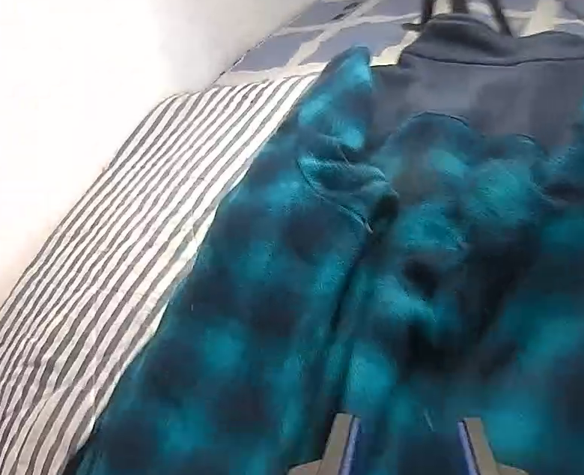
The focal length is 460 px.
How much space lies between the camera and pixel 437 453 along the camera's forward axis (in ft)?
0.580

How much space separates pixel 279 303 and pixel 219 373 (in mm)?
52

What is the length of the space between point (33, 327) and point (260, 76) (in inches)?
15.83

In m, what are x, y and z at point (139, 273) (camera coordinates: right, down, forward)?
(-0.131, 0.027, 0.385)

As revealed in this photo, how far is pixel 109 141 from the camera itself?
612 mm

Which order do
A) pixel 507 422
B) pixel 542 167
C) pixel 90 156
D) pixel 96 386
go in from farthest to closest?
pixel 90 156
pixel 96 386
pixel 542 167
pixel 507 422

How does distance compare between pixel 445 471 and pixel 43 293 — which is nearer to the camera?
pixel 445 471

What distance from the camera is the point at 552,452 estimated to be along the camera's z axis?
0.148 meters

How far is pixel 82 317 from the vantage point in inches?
15.29

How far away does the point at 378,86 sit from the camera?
40.6 cm

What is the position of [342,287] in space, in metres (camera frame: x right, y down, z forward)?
(0.027, 0.027, 0.252)

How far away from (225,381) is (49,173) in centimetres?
45.3

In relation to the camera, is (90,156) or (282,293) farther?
(90,156)

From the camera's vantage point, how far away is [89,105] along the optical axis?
0.576 meters

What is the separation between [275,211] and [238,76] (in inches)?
15.90

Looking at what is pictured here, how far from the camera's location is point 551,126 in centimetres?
30.0

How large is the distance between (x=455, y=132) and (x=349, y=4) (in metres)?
0.521

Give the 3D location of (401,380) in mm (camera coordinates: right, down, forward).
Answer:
(51, 67, 209)

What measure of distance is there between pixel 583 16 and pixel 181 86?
22.45 inches

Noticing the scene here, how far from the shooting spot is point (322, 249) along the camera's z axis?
0.270 meters

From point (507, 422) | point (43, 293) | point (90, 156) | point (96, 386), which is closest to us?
point (507, 422)

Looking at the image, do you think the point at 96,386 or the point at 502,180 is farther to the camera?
the point at 96,386

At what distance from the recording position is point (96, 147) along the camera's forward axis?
599 mm
